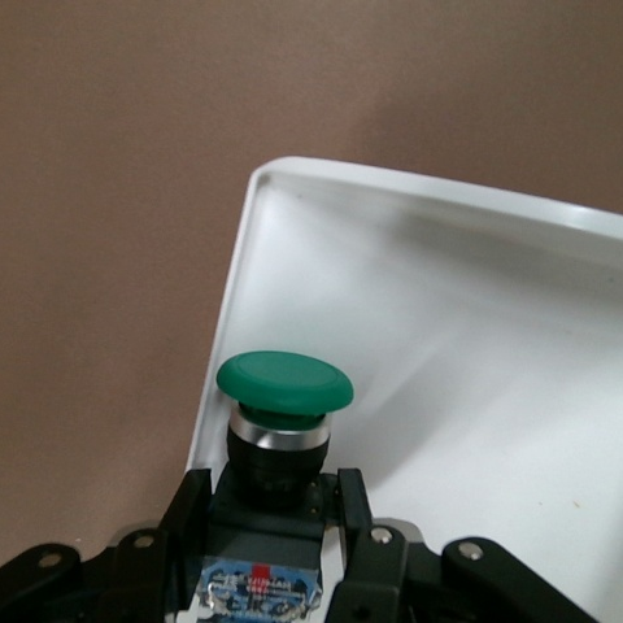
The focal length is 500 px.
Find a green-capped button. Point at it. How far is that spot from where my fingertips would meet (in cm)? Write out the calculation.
Where the fingertips would meet: at (273, 496), depth ~ 16.4 cm
Green-capped button: at (284, 382), depth ~ 12.9 cm
Forward = object depth - fingertip depth = 12.9 - 16.4 = -3.5 cm
Right of the fingertips ~ 0.5 cm
Down from the fingertips ~ -4.2 cm
Distance = sqrt(forward**2 + right**2 + down**2) = sqrt((-3.5)**2 + 0.5**2 + (-4.2)**2) = 5.5 cm
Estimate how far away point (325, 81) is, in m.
0.224
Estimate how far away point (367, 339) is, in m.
0.153
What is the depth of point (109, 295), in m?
0.240
